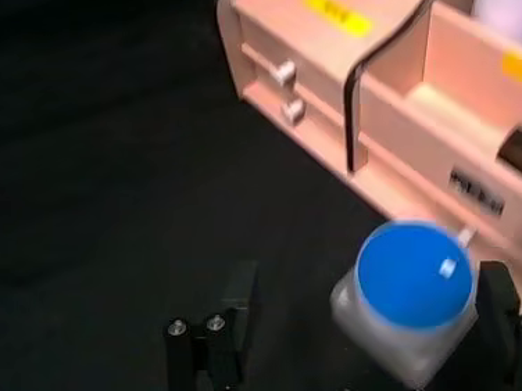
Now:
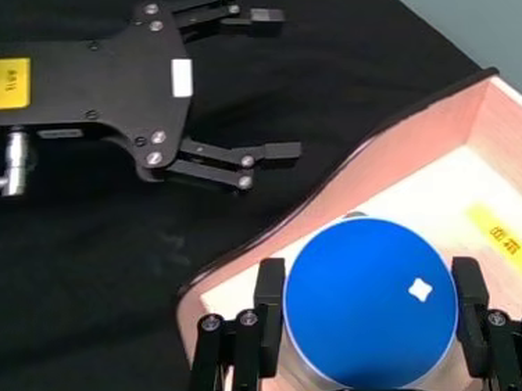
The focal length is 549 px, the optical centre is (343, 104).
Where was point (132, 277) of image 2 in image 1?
[176, 54]
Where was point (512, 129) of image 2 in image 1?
out of view
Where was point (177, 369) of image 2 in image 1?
[224, 97]
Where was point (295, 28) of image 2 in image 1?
out of view
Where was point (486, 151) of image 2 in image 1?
out of view
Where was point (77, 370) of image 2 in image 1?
[151, 109]
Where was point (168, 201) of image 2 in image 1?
[191, 8]
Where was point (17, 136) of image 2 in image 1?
out of view
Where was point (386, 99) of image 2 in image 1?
out of view
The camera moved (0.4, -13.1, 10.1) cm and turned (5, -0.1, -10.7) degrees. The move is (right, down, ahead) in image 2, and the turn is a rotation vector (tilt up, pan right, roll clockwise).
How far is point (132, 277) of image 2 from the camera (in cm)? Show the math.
Match in image 1: (176, 54)
Lens distortion: small
With the camera's turn undone = (176, 54) rotated by (-5, 0.1, 10.7) degrees = (186, 72)
Disparity in y = 72 − 277 = -205 px
Pixels from centre = 72 − 104 = -32 px
Depth = (focal length × move down − pixels from centre × move ahead) / disparity = (549 × (-13.1) − (-32) × 10.1) / (-205) = (-7191.9 − (-323.2)) / (-205) = -6868.7 / (-205) = 33.5 cm
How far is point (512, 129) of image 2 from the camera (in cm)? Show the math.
Match in image 1: out of view, so can't triangulate
Depth by eye ≈ 28.9 cm
